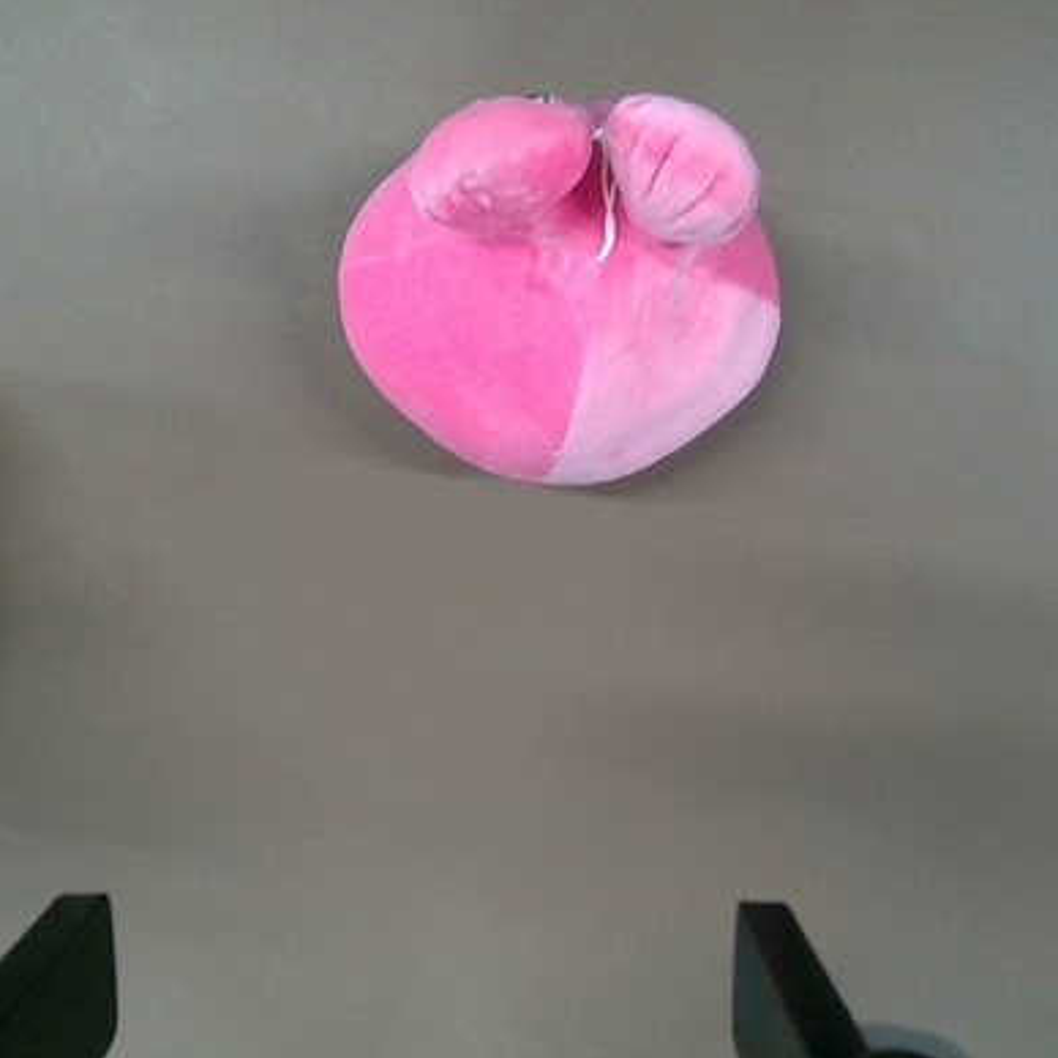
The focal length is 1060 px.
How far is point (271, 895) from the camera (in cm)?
59.9
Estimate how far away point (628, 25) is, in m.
0.486
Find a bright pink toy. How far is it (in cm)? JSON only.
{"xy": [563, 279], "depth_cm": 37.3}
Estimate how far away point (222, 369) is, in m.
0.531
